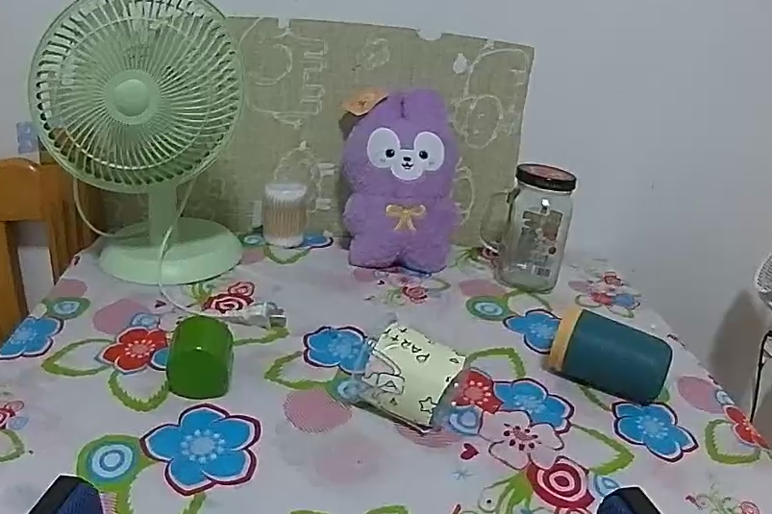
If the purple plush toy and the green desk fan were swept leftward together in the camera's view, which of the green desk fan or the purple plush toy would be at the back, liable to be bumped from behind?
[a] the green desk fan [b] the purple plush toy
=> [b] the purple plush toy
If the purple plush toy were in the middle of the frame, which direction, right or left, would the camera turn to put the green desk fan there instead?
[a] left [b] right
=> [a] left
